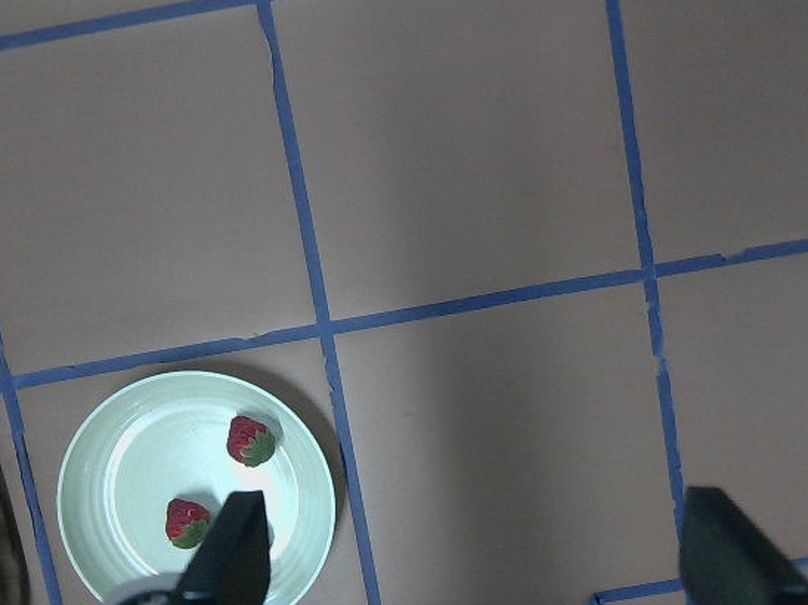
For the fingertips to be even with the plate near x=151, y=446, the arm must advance 32.7 centimeters.
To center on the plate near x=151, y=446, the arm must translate left.
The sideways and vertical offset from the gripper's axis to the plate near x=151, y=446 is 21.9 centimeters to the left and 10.9 centimeters down.
